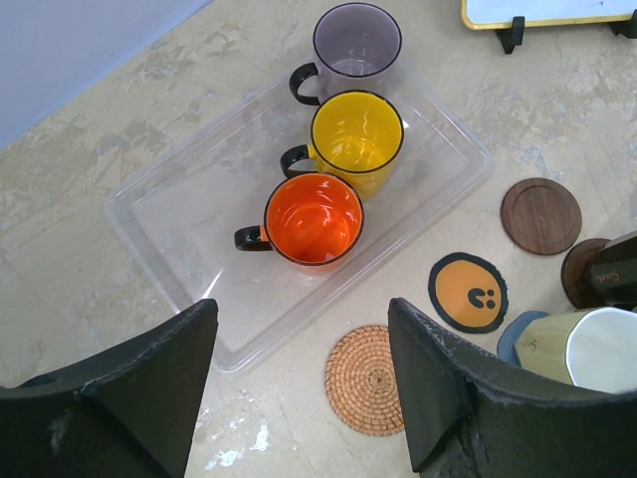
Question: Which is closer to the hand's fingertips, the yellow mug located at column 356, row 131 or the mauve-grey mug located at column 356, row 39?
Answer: The yellow mug is closer.

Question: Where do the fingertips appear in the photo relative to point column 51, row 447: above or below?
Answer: The fingertips appear above point column 51, row 447 in the photo.

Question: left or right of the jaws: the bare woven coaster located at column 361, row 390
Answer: Right!

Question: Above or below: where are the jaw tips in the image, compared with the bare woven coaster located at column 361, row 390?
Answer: In the image, the jaw tips are above the bare woven coaster located at column 361, row 390.

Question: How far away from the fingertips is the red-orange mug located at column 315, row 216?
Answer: About 27.5 cm.

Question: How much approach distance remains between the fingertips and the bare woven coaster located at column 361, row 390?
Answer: 7.1 cm or so.

